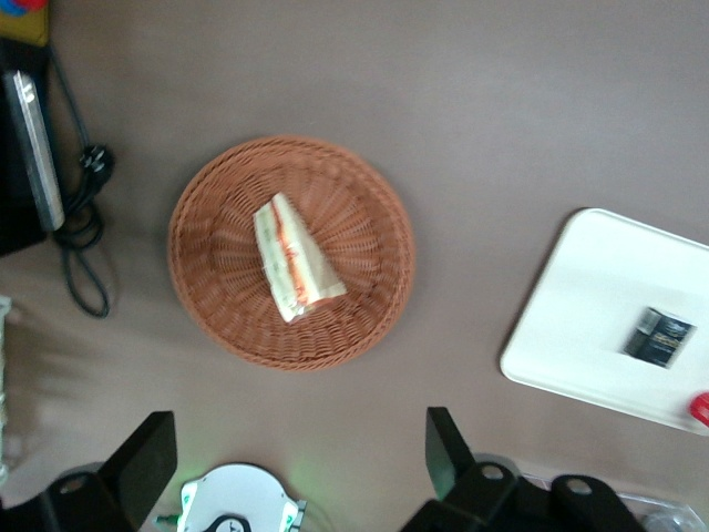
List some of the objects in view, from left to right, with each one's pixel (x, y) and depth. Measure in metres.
1. black power cord: [83, 226]; 0.546 m
2. wrapped sandwich: [301, 280]; 0.456 m
3. brown wicker basket: [360, 224]; 0.537 m
4. white tray: [605, 267]; 0.572 m
5. small black box: [658, 336]; 0.577 m

